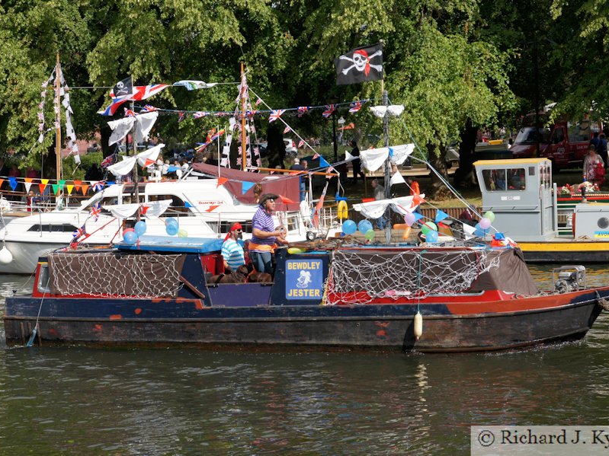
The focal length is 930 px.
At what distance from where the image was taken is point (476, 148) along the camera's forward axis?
5897 cm

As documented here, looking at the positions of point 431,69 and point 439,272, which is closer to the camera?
point 439,272

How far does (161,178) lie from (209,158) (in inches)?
613

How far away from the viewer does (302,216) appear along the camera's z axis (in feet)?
80.6

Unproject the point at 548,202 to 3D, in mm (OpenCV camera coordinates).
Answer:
(6489, -689, 24769)

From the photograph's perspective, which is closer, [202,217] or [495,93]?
[202,217]

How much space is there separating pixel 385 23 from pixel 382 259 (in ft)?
49.5

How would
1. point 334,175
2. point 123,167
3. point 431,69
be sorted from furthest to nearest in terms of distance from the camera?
point 431,69 → point 334,175 → point 123,167

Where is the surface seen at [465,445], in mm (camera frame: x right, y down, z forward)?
(1924, 2608, 11135)

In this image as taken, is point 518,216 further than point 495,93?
No

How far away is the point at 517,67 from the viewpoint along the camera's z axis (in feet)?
110

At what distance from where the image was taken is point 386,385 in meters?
13.7

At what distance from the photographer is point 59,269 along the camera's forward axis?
16571 mm

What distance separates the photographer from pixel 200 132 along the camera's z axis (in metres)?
30.5

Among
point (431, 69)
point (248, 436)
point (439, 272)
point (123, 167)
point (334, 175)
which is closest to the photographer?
point (248, 436)

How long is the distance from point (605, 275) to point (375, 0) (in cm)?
1113

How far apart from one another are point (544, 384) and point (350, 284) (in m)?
3.49

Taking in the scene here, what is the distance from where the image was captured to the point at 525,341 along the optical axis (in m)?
14.9

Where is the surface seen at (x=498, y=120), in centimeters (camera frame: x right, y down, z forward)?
(689, -381, 3297)

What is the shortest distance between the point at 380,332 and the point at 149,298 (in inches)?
159

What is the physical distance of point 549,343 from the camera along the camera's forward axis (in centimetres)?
1515

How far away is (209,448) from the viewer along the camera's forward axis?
11.3 m

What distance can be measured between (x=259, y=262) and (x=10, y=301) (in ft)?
15.2
